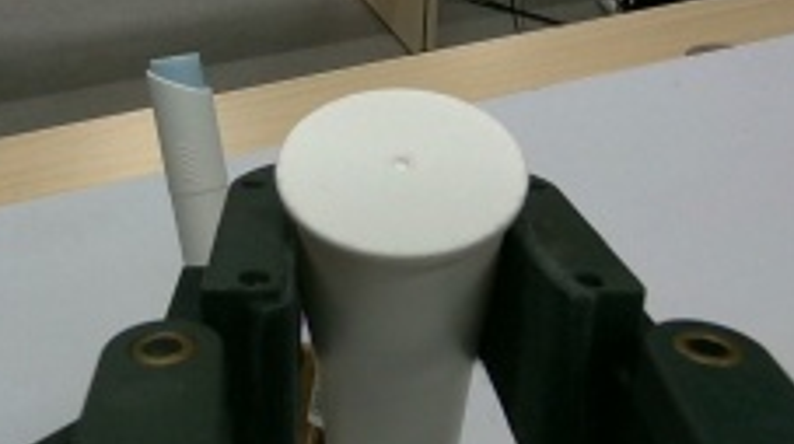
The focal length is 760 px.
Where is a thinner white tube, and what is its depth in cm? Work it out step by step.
Location: (187, 159)
Edge pixels: (166, 164), (221, 153)
Size in the image = sqrt((221 - 166)^2 + (164 - 153)^2) = 56 px
True size: about 1.1 cm
Depth = focal length * true size / size in the image = 760 * 1.1 / 56 = 14.9 cm
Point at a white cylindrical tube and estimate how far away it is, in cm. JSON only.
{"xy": [400, 281], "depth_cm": 8.1}
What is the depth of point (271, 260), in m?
0.080
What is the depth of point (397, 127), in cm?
9.3
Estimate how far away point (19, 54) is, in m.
1.981
